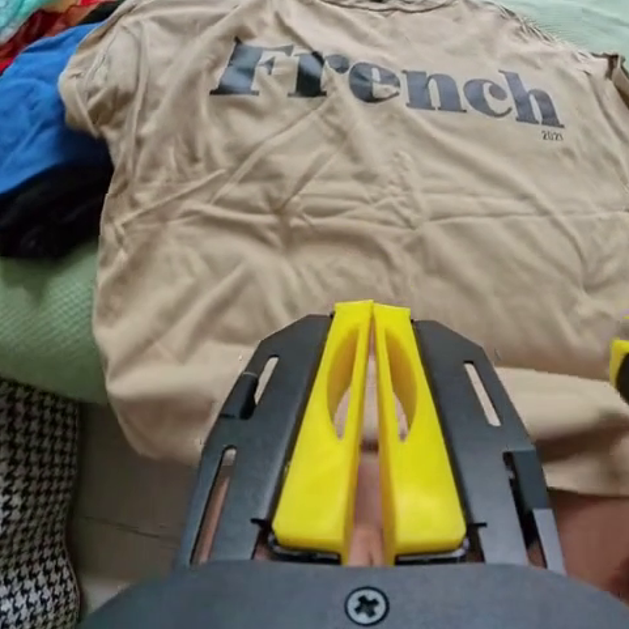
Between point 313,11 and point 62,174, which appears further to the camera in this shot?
point 313,11

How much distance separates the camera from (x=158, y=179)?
291 millimetres

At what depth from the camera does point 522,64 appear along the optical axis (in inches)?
13.92

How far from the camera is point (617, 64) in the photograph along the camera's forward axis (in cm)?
31.0

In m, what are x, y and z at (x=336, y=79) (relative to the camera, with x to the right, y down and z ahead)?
(0.015, -0.235, 0.326)

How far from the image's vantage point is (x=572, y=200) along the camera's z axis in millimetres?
286

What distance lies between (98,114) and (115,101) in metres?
0.018

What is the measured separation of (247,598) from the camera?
0.155 ft

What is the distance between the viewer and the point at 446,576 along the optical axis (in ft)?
0.153

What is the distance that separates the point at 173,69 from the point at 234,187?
0.140 meters

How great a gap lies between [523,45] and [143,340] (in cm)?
57.3

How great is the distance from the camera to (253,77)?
1.071 ft

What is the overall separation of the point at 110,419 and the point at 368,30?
825mm

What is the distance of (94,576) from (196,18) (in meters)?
0.999

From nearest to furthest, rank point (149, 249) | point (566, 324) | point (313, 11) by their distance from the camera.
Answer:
point (566, 324) → point (149, 249) → point (313, 11)

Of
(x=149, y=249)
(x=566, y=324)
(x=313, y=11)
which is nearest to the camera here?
(x=566, y=324)

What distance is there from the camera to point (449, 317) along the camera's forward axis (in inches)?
10.49

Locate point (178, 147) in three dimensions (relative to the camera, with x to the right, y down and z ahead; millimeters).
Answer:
(-124, -147, 301)

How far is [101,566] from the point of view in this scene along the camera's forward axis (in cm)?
62.4

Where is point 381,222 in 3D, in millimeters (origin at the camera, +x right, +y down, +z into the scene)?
(52, -74, 289)

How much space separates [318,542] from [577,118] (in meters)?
0.477

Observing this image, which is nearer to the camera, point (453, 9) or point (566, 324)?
point (566, 324)
